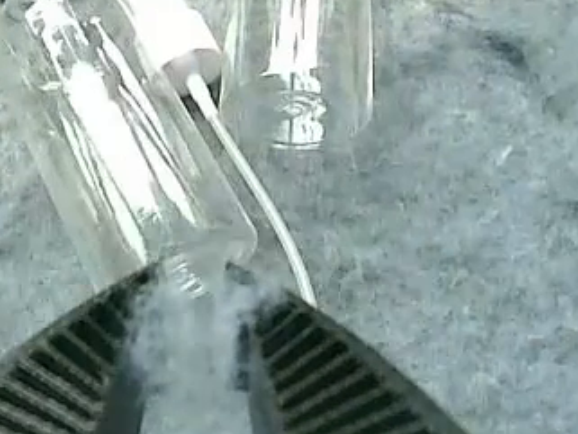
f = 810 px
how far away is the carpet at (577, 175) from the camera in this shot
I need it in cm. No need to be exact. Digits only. 24
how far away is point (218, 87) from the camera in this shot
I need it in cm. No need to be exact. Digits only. 24
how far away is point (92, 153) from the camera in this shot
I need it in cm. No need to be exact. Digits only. 20
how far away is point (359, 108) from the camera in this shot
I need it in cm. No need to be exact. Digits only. 24
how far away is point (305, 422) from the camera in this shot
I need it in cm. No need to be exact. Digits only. 10
